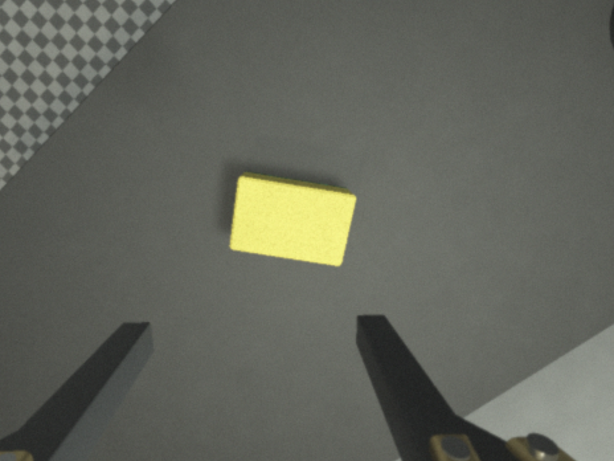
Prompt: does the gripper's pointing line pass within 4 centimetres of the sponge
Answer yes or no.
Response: yes

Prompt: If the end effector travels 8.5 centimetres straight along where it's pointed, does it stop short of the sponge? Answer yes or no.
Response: yes

